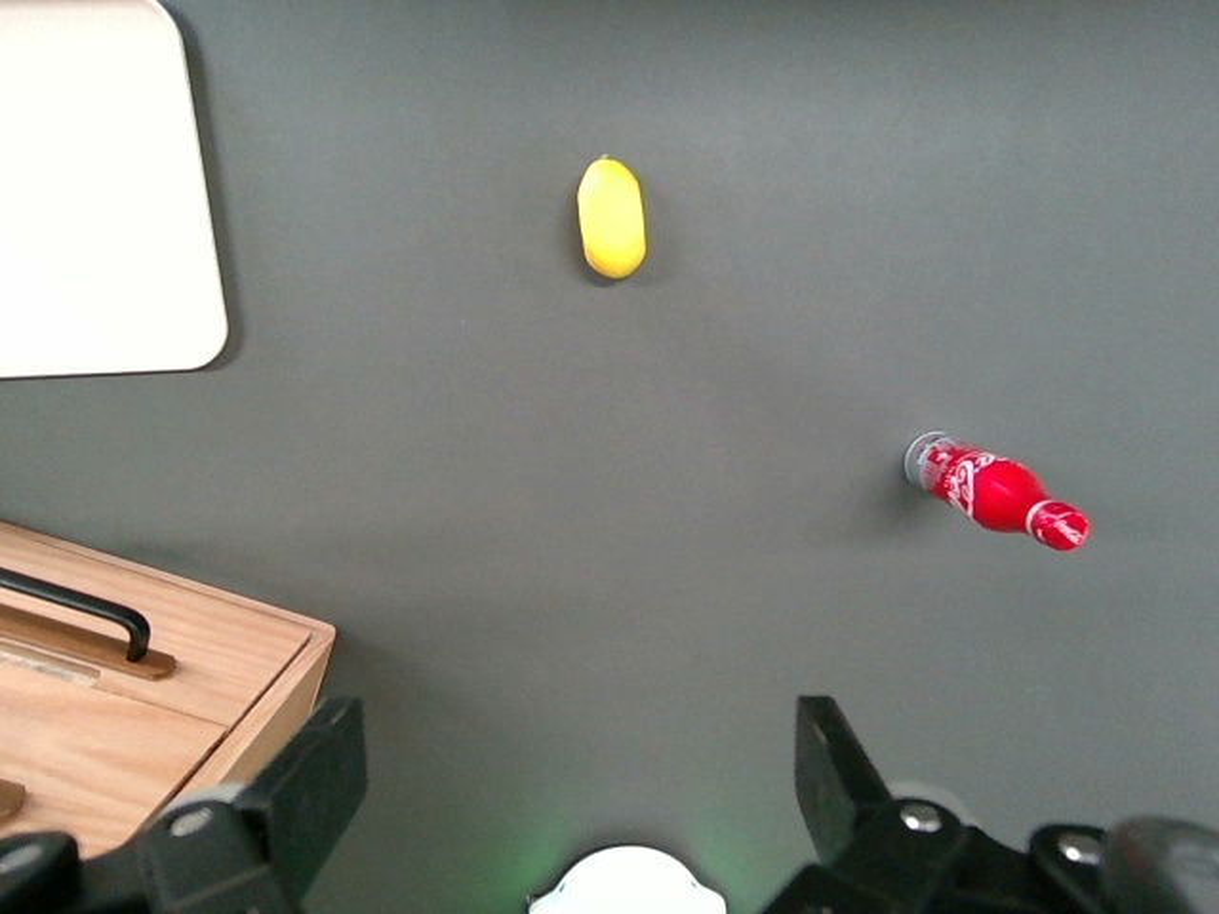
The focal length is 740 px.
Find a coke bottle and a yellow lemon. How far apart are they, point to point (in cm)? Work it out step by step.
Coke bottle: pixel (999, 494), depth ≈ 49.2 cm
Yellow lemon: pixel (612, 216), depth ≈ 52.1 cm
Offset across the image ≈ 32.6 cm
Depth offset = 52.1 - 49.2 = 2.9 cm
Straight-line distance = √(offset across the image² + depth offset²) = √(32.6² + 2.9²) = 32.7 cm
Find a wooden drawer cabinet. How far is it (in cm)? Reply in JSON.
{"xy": [134, 686], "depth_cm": 46.7}
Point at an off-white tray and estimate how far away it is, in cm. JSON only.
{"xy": [96, 189], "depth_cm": 53.5}
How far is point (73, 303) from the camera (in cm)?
55.1
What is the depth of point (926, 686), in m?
0.67
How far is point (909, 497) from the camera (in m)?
0.63
